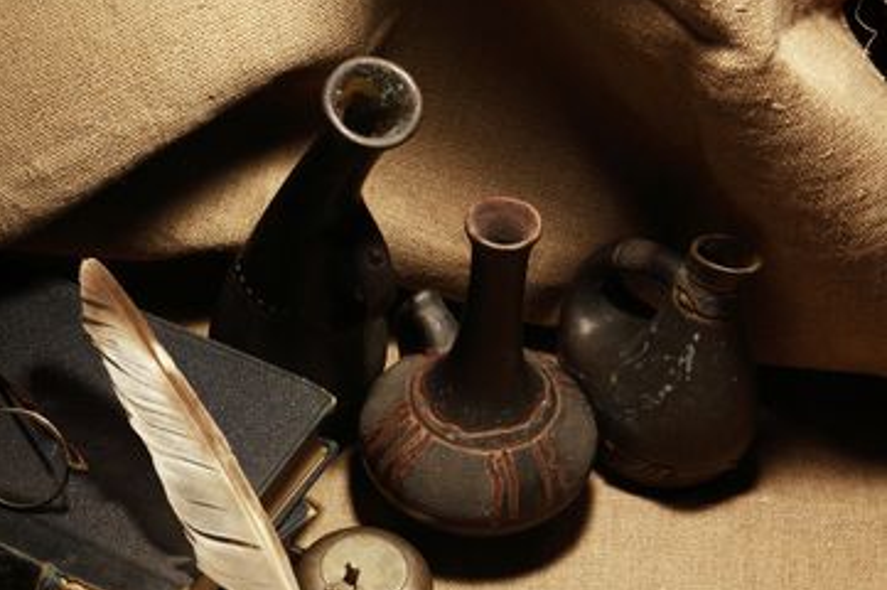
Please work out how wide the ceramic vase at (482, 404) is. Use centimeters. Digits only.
9.9
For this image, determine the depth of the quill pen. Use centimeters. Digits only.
106.3
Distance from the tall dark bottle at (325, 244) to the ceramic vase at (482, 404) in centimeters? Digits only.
9.9
